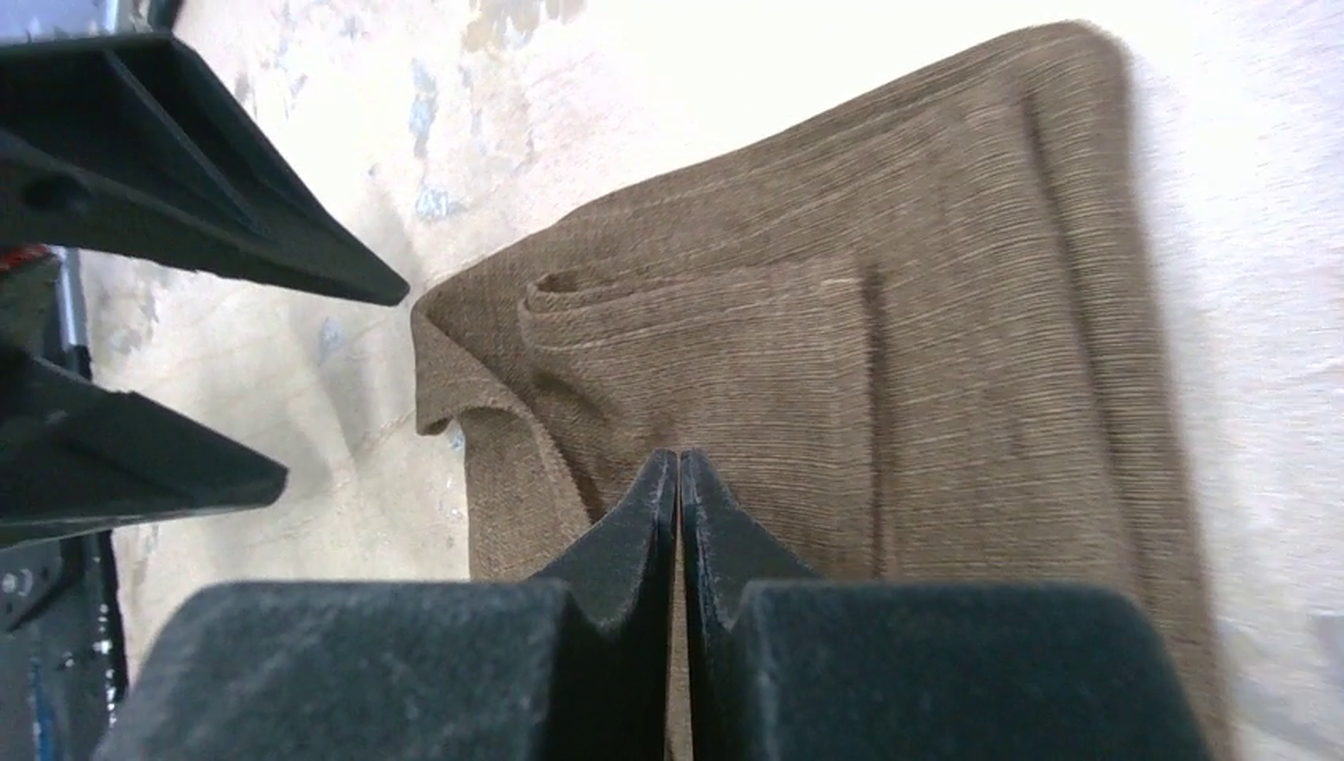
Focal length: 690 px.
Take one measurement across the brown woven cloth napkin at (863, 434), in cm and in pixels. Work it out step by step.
Actual size ≈ 16.8 cm
Edge pixels: (470, 496), (1162, 387)
Size in the image = √((1162 − 470)² + (496 − 387)²) = 701 px
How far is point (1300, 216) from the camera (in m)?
0.123
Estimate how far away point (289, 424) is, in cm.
26.9
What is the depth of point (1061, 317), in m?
0.125
